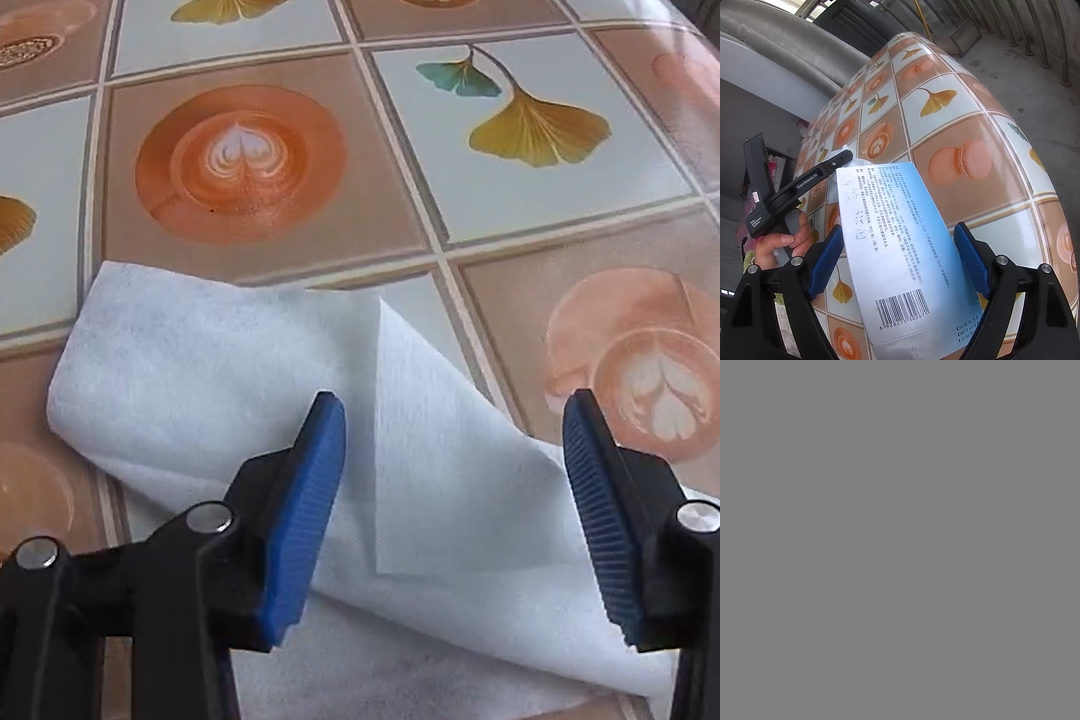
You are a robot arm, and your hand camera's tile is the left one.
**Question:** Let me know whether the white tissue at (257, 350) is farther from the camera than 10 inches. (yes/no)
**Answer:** No

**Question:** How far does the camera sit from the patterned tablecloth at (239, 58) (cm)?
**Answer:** 19.6 centimetres

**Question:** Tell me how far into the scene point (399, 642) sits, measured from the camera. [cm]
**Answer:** 11.9 centimetres

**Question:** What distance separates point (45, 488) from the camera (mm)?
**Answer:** 129 millimetres

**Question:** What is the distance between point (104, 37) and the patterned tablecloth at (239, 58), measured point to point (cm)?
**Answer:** 6.4 centimetres

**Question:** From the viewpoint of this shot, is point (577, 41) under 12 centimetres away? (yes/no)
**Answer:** No

